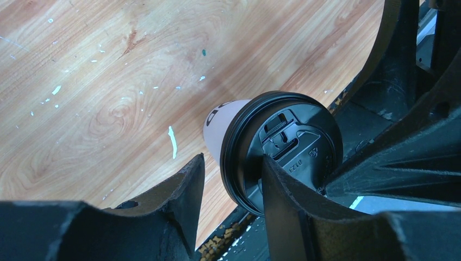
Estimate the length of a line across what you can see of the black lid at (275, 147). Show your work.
True size ~ 8.2 cm
Endpoints: (221, 175), (333, 119)
Size in pixels = sqrt((333 - 221)**2 + (175 - 119)**2) = 125 px
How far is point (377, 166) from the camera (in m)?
0.136
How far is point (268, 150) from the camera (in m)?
0.143
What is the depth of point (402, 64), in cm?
15.2
